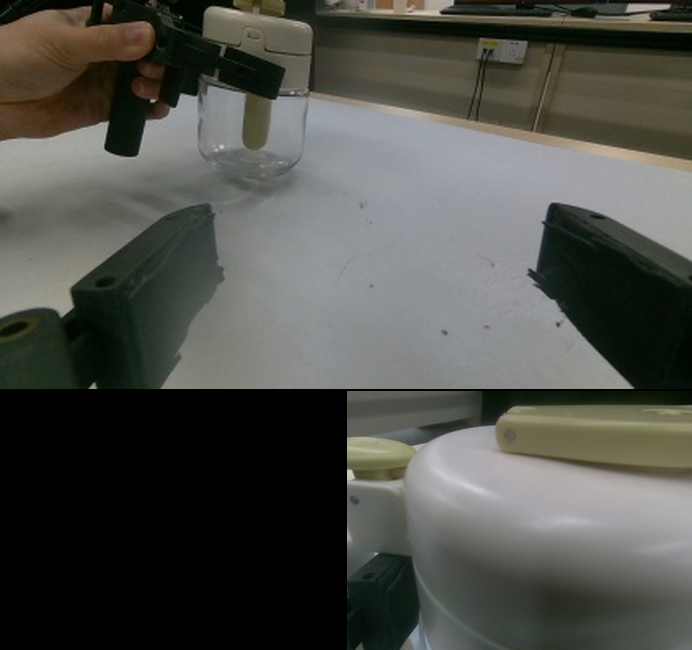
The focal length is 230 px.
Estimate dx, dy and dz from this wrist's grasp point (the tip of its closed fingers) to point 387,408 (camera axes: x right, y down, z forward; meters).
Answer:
(-0.684, -0.577, 1.072)

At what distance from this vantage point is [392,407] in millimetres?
1199

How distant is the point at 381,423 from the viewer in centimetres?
120.5

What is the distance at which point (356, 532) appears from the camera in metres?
0.075

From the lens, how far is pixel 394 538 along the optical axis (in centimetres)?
7.2

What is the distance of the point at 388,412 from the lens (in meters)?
1.196

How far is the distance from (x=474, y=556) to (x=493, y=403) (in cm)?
143.3

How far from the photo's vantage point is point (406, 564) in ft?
0.232

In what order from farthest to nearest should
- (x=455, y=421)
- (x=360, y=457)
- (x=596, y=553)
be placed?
1. (x=455, y=421)
2. (x=360, y=457)
3. (x=596, y=553)

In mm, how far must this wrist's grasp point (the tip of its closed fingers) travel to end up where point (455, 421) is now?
1547

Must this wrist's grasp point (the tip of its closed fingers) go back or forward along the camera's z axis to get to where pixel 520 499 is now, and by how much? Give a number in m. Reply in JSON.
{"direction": "back", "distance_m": 0.061}

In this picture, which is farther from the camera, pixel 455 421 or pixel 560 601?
pixel 455 421

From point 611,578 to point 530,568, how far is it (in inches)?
0.62

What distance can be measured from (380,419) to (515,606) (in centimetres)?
144.9

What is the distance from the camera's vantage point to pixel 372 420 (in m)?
1.173

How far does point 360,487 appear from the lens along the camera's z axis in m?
0.069

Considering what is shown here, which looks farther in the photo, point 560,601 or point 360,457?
point 360,457

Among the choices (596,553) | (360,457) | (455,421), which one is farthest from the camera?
(455,421)

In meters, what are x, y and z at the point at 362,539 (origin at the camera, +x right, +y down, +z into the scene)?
(-0.051, 0.006, 0.076)

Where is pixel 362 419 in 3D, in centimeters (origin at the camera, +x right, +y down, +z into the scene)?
(-77.2, -49.6, 114.3)

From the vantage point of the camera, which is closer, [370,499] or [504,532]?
[504,532]

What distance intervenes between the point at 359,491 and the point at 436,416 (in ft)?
4.821

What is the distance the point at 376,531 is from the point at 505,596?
4.9 centimetres

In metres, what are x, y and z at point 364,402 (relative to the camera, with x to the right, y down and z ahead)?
(-0.740, -0.565, 1.112)

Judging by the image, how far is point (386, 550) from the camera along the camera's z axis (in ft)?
0.246

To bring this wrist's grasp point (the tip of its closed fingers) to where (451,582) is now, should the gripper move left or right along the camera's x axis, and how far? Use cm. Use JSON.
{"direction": "left", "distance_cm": 2.6}
